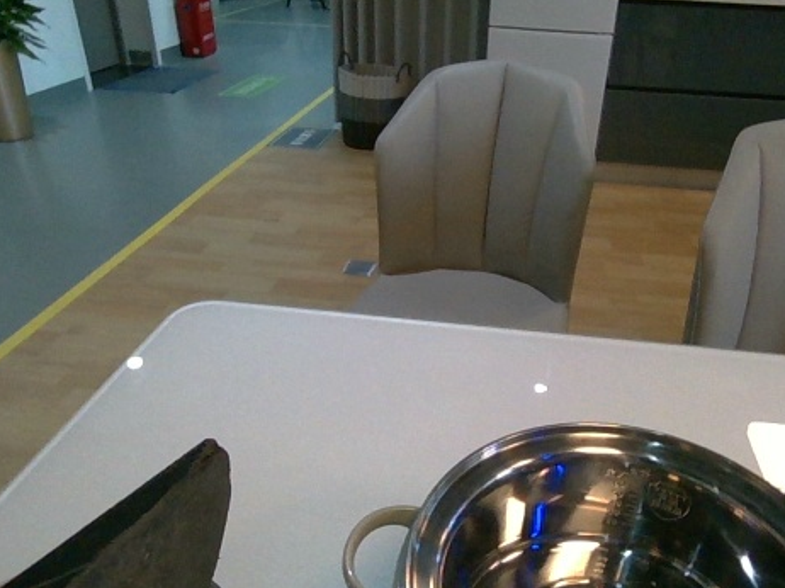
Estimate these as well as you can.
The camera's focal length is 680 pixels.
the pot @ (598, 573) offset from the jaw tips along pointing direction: 8.9 in
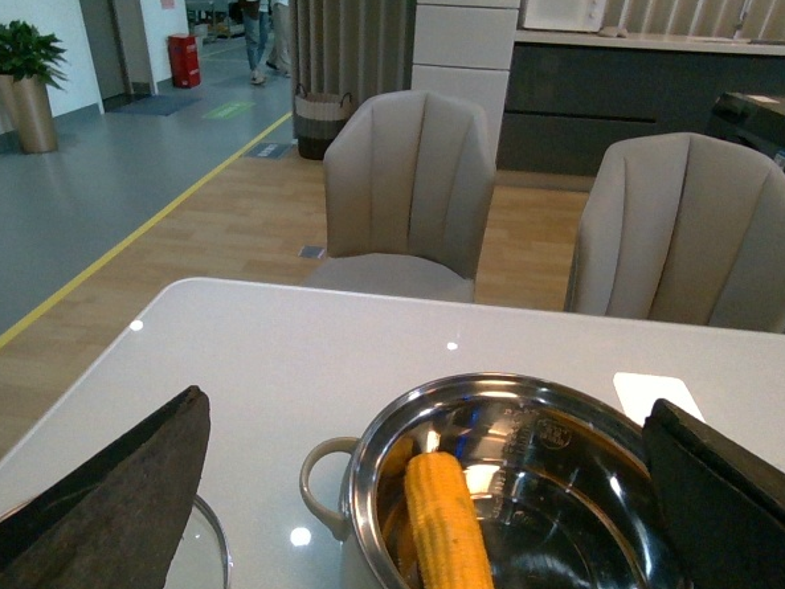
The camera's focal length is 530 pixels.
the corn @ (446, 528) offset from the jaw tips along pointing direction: 6.1 in
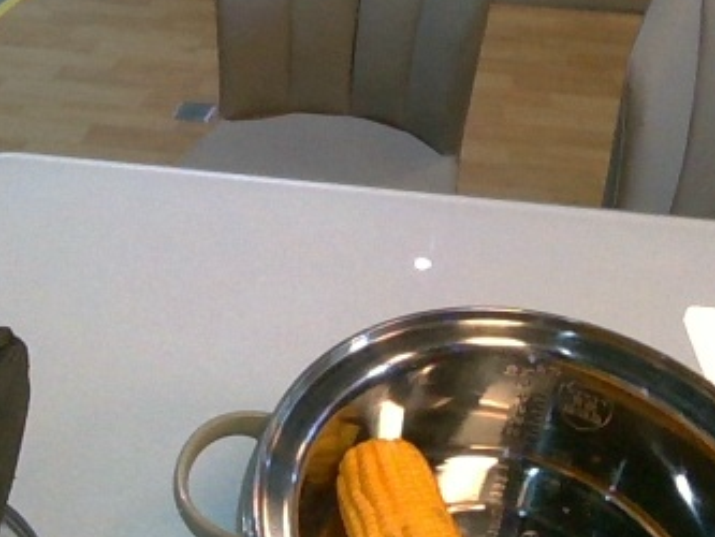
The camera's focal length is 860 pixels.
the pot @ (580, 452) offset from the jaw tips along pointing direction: 9.0 in
